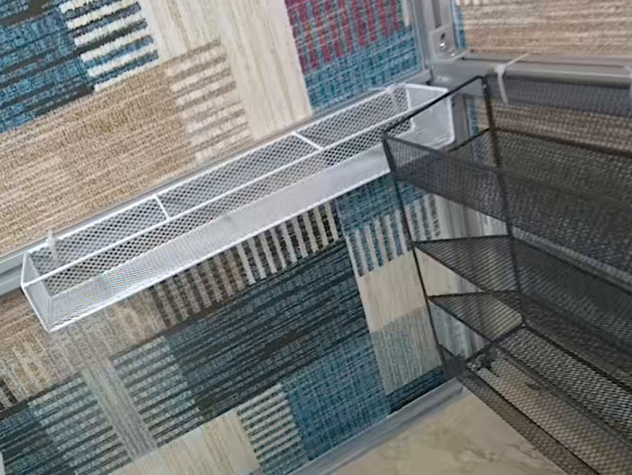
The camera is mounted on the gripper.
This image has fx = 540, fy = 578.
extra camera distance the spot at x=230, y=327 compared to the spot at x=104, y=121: 12.0cm
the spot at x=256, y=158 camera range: 58.7cm
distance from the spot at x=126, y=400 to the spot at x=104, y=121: 30.8cm
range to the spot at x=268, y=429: 73.0cm
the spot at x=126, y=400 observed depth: 63.2cm
